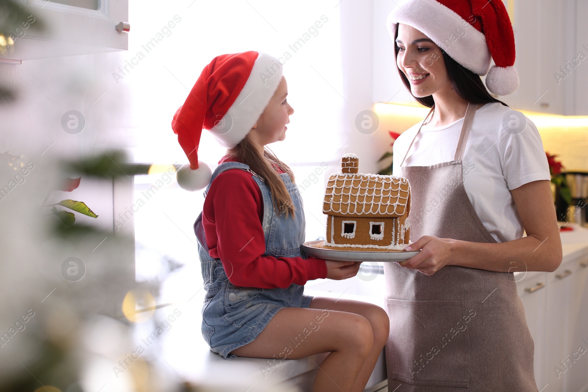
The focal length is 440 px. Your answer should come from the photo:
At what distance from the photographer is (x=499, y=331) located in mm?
1026

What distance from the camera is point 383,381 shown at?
50.3 inches

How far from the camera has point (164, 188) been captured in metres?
1.33

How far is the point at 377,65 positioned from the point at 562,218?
5.63 ft

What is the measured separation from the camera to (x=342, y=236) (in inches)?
40.1

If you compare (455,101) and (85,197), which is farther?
(455,101)

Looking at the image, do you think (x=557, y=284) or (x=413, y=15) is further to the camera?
(x=557, y=284)

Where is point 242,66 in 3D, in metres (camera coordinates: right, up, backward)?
(-0.12, 0.29, -1.01)

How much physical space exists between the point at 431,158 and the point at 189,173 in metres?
0.62

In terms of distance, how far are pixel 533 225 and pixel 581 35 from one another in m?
2.30

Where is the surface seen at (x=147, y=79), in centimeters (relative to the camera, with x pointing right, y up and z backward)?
(-41, 33, -126)

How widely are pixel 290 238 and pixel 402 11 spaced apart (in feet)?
2.08

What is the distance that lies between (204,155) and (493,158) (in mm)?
875

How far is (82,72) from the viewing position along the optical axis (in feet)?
0.78

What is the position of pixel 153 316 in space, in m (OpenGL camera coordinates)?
(-0.08, -0.07, -0.26)

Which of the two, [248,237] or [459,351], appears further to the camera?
[459,351]

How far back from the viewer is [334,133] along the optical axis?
2027 millimetres

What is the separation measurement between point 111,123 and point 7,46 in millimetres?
71

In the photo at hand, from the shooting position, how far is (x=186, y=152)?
929mm

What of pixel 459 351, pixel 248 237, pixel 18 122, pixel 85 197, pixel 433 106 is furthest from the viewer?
pixel 433 106

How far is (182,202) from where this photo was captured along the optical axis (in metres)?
1.41

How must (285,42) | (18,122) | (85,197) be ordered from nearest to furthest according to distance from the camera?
(18,122), (85,197), (285,42)

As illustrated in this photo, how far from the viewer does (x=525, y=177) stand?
98cm
